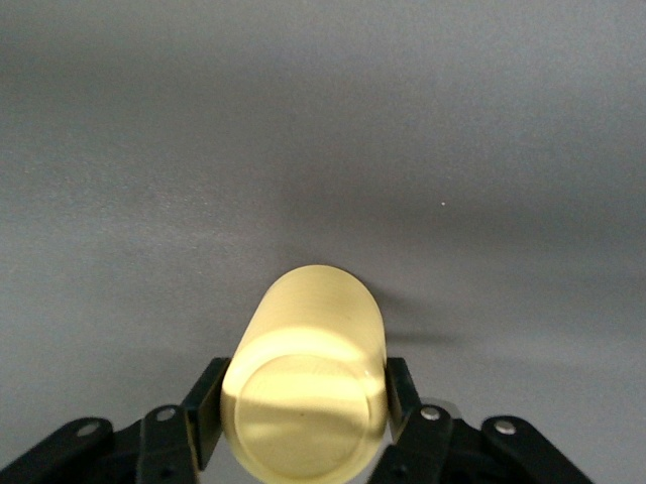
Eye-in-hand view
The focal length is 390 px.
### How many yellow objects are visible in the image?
There is one yellow object visible.

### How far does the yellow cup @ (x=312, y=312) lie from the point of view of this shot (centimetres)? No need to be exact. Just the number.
14

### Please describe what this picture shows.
The picture shows a pale yellow, cup-like object positioned between two black gripper fingers against a plain grey surface.

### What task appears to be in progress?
The gripper appears to be grasping or holding a yellow, cup-like object.

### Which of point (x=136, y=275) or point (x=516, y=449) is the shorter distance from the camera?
point (x=516, y=449)

